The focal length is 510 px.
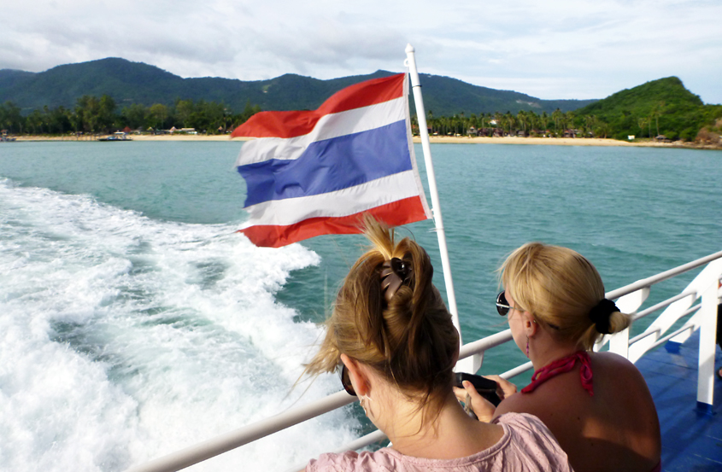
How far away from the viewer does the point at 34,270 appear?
649 cm

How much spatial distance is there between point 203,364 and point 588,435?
12.9ft

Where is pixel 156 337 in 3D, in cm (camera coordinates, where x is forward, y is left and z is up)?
(498, 201, -100)

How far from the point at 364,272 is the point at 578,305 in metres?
0.63

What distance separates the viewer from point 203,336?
16.7 feet

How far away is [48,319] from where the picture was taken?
16.5ft

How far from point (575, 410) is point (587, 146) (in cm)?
8173

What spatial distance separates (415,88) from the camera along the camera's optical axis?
2.30 m

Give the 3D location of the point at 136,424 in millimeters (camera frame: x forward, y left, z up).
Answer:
(3604, 1602, -1346)

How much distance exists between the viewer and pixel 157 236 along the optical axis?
947cm

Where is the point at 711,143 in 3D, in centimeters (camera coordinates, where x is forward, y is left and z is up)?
(6172, -4277, 1127)

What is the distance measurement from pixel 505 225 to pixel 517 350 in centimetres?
811

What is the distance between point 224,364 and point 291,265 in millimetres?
3800

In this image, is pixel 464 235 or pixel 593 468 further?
pixel 464 235

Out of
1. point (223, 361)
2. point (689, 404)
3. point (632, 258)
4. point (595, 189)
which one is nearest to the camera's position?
point (689, 404)

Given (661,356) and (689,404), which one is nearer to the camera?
(689,404)

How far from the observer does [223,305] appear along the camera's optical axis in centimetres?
589

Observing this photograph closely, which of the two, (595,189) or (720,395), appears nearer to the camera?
(720,395)

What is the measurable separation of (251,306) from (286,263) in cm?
224

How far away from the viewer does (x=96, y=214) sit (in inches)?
453

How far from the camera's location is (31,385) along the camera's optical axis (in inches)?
154

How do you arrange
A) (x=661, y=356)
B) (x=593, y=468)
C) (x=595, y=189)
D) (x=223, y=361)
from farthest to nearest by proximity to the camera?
(x=595, y=189) → (x=223, y=361) → (x=661, y=356) → (x=593, y=468)

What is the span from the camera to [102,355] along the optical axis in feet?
14.8
